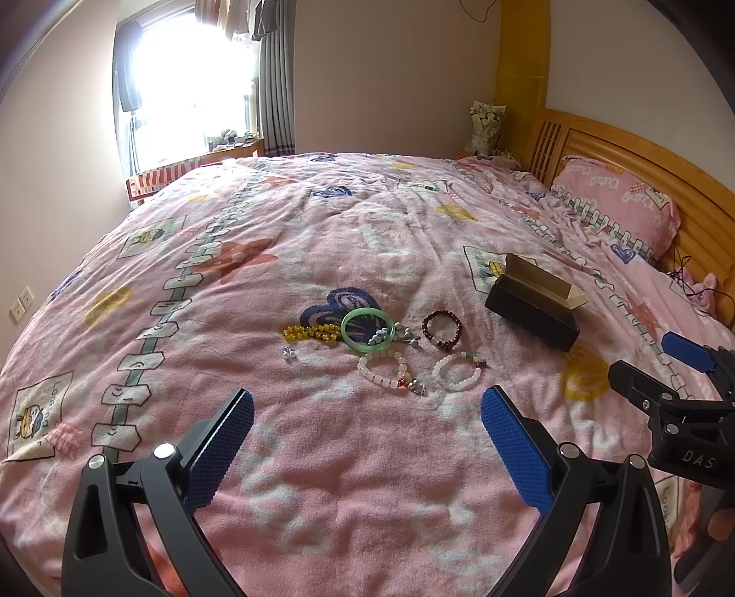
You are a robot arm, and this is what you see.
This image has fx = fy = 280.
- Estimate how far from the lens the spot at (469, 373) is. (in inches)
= 13.5
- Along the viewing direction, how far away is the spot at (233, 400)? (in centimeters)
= 9.4
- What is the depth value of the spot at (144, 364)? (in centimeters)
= 29.6
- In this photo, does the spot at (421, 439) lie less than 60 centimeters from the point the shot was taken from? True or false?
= true
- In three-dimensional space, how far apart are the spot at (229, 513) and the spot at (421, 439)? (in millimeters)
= 204
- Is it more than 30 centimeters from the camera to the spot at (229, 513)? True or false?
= false
